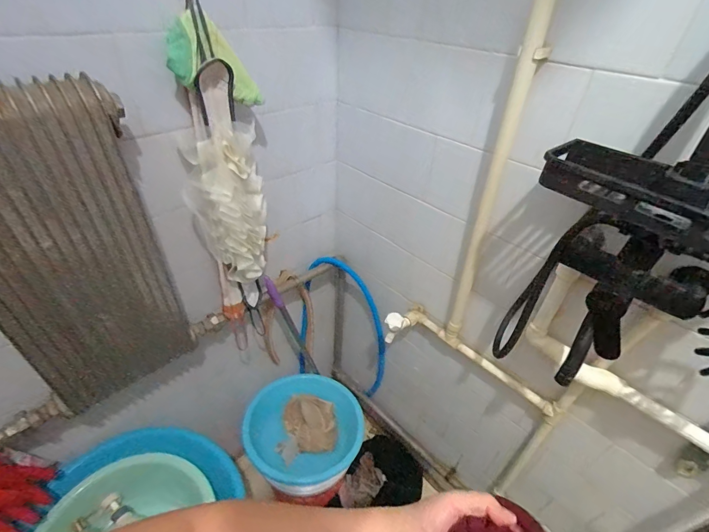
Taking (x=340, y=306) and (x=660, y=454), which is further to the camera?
(x=340, y=306)

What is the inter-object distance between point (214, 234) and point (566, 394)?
0.78 m

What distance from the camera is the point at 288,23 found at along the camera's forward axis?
68.5 cm

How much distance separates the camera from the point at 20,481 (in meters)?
0.68

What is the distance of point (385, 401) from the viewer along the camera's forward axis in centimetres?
127.6

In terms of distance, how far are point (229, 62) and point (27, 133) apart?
0.29 meters

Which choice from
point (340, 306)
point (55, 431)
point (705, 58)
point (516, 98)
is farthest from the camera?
point (340, 306)

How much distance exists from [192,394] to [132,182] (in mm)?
601

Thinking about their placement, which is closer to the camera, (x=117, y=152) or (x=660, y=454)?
(x=117, y=152)

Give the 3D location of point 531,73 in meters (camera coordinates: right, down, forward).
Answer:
(0.252, -0.274, 0.501)

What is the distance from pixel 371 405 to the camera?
1.31m

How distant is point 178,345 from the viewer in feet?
2.61

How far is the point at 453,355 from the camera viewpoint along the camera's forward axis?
2.951ft

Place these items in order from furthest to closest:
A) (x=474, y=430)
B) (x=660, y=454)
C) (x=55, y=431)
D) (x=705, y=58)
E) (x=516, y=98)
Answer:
1. (x=474, y=430)
2. (x=55, y=431)
3. (x=660, y=454)
4. (x=516, y=98)
5. (x=705, y=58)

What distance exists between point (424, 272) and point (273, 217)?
554mm

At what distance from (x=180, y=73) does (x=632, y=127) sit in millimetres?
658

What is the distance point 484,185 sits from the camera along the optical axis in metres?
0.62

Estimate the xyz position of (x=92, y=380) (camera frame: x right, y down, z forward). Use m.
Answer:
(-0.532, 0.231, 0.714)

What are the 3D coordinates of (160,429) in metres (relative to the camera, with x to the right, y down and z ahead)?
(-0.495, 0.417, 0.900)

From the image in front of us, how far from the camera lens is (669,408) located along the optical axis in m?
0.57

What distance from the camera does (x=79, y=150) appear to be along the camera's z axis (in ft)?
1.58

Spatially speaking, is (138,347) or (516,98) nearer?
(516,98)

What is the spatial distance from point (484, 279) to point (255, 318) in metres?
0.57
